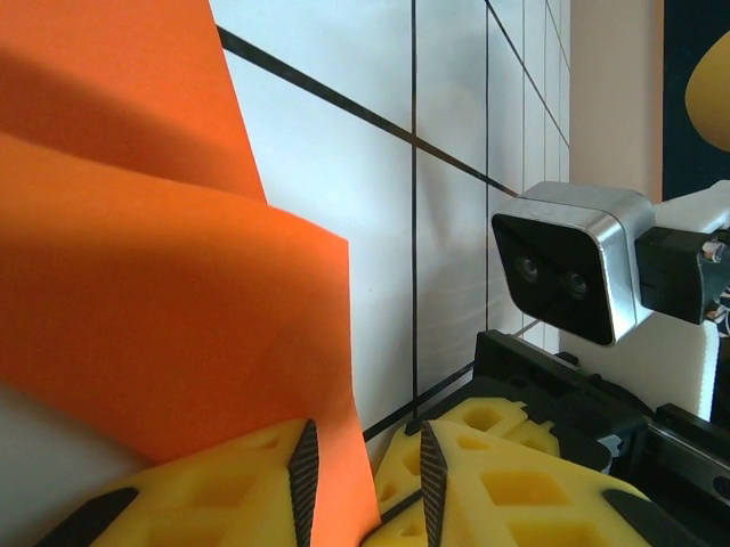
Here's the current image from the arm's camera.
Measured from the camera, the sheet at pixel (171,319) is 7.3 centimeters away.
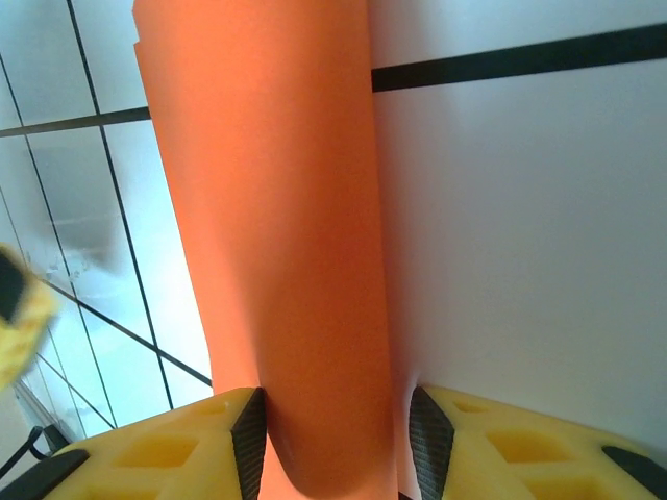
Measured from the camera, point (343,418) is 8.4 centimeters away.
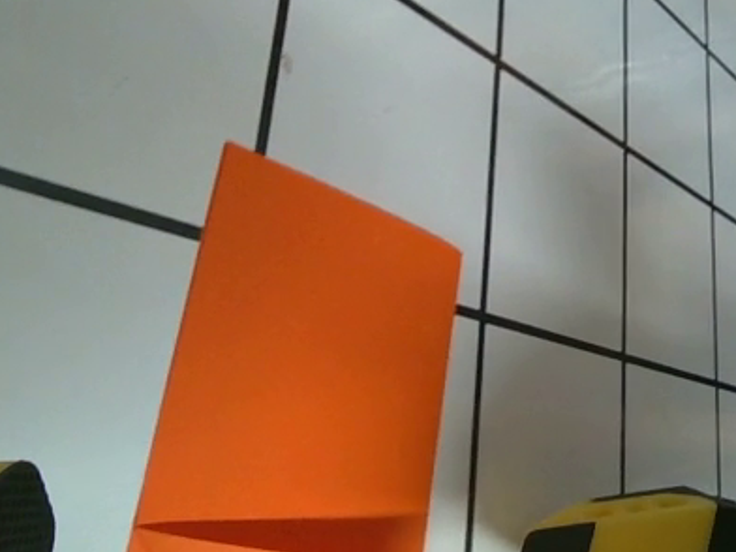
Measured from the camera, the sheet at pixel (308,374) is 20.7 centimeters away.
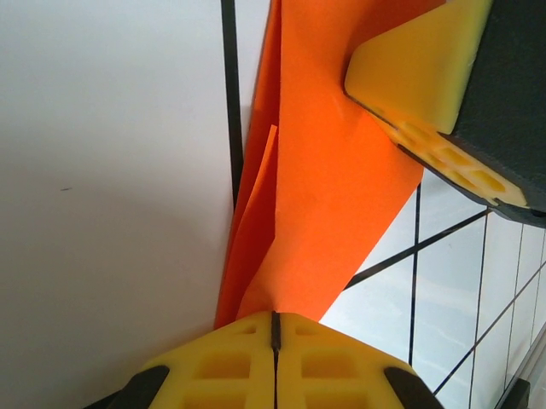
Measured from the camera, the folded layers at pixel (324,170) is 10.7 centimeters away.
